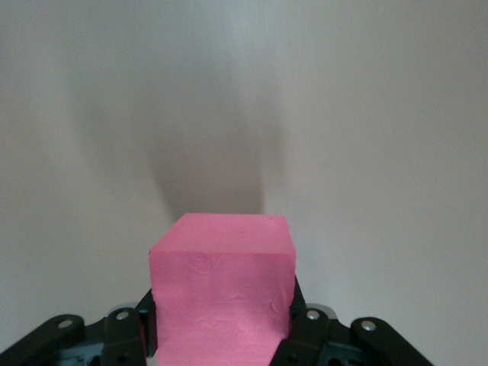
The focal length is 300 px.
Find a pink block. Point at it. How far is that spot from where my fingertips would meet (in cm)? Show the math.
Where the fingertips would meet: pixel (227, 298), depth: about 16.4 cm
Pink block: pixel (223, 268), depth: about 11.9 cm
Forward = object depth - fingertip depth = 11.9 - 16.4 = -4.5 cm
Right of the fingertips: about 0.1 cm
Down from the fingertips: about -2.9 cm
Total distance = sqrt(forward^2 + right^2 + down^2) = sqrt((-4.5)^2 + 0.1^2 + (-2.9)^2) = 5.4 cm
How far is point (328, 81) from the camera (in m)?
0.203
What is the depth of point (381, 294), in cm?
23.2
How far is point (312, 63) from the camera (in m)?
0.201
